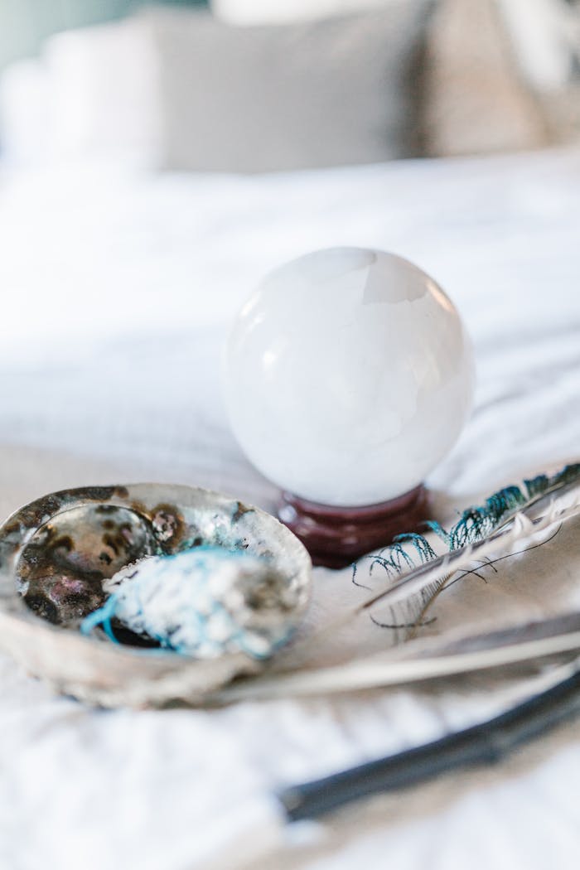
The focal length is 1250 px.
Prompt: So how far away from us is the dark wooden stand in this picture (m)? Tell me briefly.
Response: 0.535 m from the camera.

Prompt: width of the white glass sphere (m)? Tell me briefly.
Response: Around 0.101 m across.

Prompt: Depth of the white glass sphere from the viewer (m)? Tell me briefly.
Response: Approximately 0.483 m.

